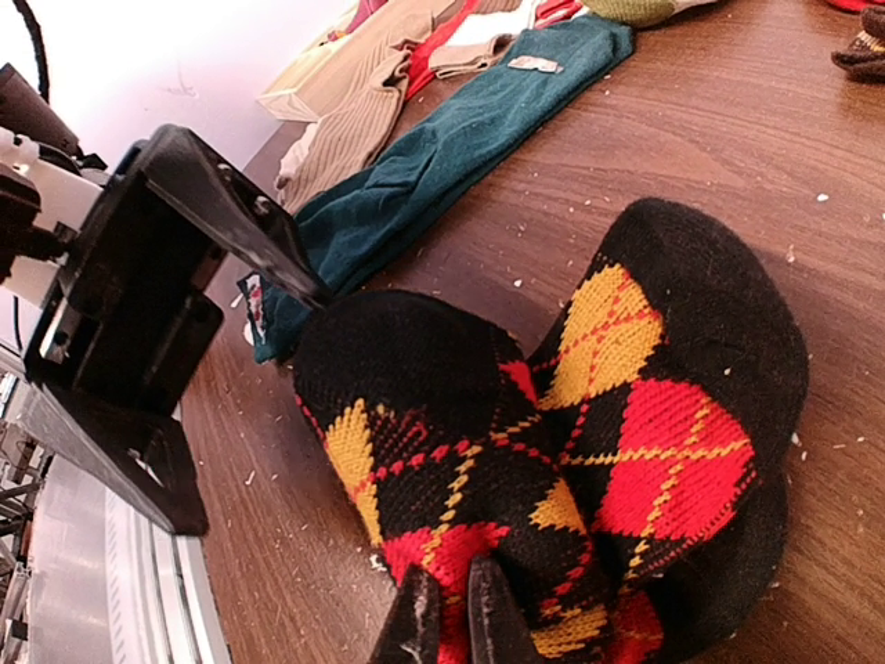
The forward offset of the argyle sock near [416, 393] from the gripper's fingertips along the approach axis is 2.0 centimeters.
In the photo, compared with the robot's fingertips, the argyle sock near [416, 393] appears higher.
